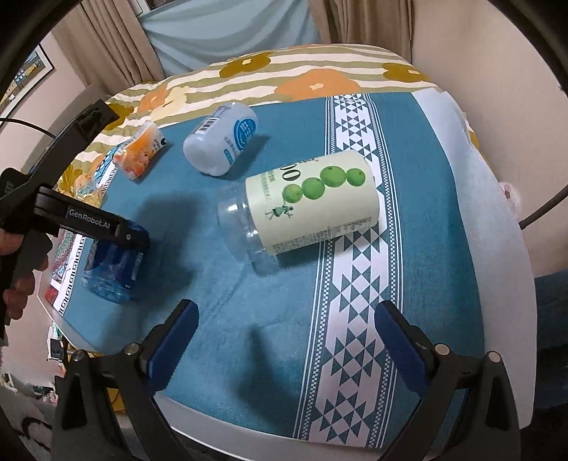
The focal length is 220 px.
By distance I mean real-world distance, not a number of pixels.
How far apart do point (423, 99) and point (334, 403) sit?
390 millimetres

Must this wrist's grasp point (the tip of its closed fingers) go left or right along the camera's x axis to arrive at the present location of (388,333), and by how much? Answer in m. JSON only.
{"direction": "right", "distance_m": 0.050}

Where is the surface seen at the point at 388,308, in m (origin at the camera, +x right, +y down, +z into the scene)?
(0.052, 0.033, 0.097)

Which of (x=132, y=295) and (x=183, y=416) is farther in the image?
(x=132, y=295)

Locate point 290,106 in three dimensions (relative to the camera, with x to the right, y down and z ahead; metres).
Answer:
(0.008, -0.197, 0.272)

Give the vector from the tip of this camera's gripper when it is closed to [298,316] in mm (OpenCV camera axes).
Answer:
(9, 21, 31)

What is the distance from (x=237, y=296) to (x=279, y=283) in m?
0.038

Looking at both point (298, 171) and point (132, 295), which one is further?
point (132, 295)

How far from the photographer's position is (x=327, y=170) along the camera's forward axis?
13.4 cm

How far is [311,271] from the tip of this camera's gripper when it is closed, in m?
0.049

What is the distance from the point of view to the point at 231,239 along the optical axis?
5.81 inches

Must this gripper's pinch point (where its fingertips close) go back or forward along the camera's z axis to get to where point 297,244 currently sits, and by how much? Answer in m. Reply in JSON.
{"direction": "forward", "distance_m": 0.022}

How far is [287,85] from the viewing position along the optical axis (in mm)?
620

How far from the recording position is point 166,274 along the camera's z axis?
199 millimetres

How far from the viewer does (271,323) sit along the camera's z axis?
0.530 ft

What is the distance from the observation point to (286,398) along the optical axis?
0.134 metres

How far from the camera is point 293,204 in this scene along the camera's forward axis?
133 mm

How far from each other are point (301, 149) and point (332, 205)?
4.96 inches

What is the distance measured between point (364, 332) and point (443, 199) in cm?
14.7

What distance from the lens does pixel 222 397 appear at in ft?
0.463

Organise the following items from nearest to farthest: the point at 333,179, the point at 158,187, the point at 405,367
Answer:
the point at 405,367
the point at 333,179
the point at 158,187

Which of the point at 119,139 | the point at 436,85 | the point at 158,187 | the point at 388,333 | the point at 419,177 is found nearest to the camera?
the point at 388,333

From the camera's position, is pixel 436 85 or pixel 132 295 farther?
pixel 436 85

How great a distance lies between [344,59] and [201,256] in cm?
96.1

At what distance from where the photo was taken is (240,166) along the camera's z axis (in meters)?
0.235

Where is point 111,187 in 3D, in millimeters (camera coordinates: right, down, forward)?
(-323, -101, 302)
